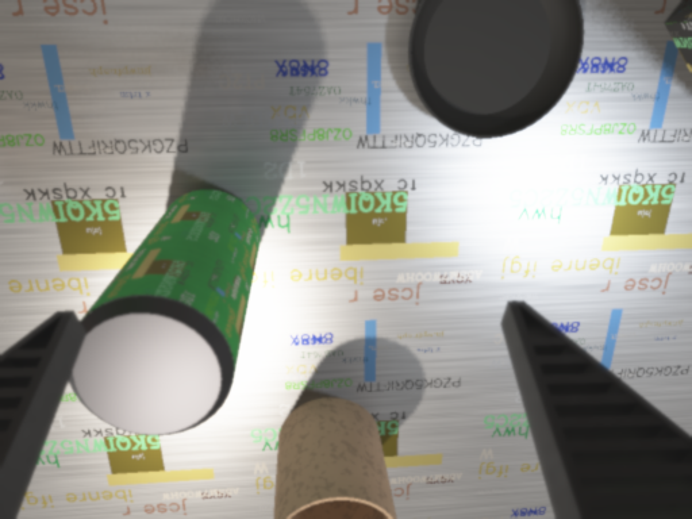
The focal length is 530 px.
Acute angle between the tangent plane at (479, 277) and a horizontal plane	0°
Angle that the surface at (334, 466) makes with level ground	90°
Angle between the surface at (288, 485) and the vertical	1°
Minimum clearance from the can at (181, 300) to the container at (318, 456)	0.097 meters
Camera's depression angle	67°
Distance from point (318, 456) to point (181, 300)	0.162 meters
